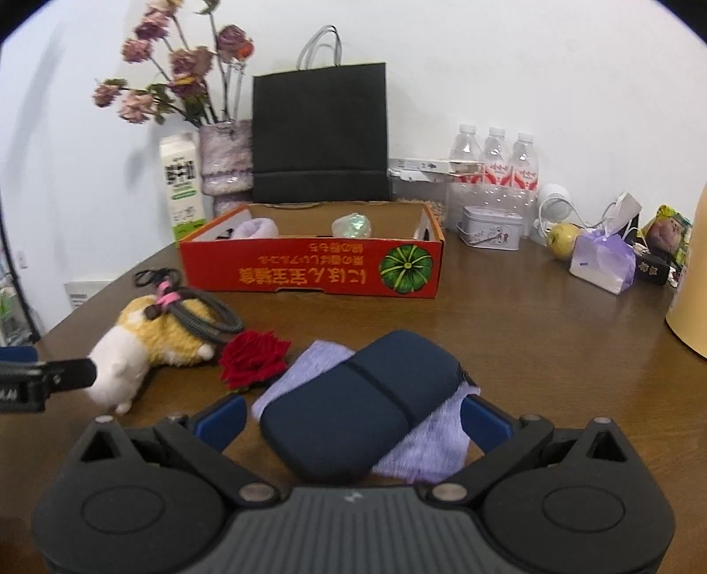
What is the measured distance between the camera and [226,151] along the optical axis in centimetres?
52.8

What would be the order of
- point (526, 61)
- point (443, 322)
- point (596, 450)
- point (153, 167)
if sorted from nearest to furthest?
1. point (596, 450)
2. point (443, 322)
3. point (526, 61)
4. point (153, 167)

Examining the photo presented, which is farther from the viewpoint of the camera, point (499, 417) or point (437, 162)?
point (437, 162)

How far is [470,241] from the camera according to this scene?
54.2cm

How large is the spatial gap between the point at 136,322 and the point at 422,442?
0.247 m

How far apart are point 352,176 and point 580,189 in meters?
0.511

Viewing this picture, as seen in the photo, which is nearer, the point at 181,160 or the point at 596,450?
the point at 596,450

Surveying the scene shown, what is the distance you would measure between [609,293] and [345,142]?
1.643ft

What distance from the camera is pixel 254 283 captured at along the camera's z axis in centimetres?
38.7

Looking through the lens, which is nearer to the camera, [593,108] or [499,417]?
[499,417]

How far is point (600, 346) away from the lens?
0.283m

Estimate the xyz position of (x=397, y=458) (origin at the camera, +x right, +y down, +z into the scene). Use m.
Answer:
(0.026, 0.084, 0.182)

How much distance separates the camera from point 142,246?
0.794 metres

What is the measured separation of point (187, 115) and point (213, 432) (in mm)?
650

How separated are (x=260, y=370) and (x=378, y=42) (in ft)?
2.147

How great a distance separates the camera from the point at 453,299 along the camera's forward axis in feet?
1.231

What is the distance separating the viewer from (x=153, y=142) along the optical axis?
0.636 m

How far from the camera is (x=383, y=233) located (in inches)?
22.05

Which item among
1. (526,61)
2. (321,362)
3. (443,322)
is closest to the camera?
(321,362)

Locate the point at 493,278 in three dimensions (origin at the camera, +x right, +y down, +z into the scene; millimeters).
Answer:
(194, -56, 427)

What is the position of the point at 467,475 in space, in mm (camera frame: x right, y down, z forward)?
(24, 34, 62)

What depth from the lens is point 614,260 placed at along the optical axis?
379mm

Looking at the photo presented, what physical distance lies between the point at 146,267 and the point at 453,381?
21.88 inches
